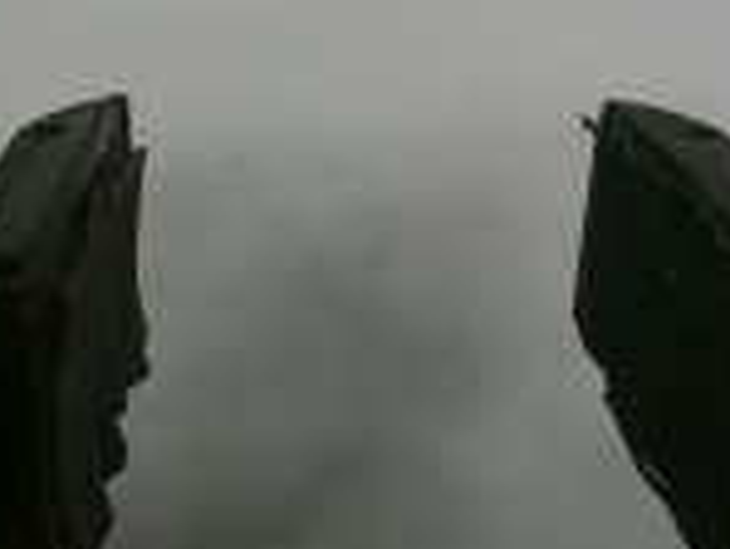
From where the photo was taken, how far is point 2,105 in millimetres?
149

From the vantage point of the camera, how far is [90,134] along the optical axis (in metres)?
0.093

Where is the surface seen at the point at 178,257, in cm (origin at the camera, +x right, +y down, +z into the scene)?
(-2.6, -0.3, 14.6)

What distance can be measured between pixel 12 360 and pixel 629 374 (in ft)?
0.179

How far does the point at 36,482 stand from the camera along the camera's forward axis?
2.96 inches

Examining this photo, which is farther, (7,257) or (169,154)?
(169,154)

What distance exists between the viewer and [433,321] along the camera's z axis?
149 mm

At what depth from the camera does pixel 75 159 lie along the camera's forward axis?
0.089 metres

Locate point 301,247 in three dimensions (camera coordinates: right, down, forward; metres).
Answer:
(-0.009, -0.004, 0.150)

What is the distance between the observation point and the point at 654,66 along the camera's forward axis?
17.1 cm

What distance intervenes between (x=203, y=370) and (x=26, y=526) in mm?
65

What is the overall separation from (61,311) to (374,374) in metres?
0.074

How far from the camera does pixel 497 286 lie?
15.2 cm

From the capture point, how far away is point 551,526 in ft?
0.461

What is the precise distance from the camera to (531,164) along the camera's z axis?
16.1cm

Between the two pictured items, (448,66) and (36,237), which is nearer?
(36,237)

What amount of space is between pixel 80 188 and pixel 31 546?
28 mm

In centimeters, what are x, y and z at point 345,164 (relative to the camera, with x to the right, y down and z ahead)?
(-0.3, -1.6, 15.6)
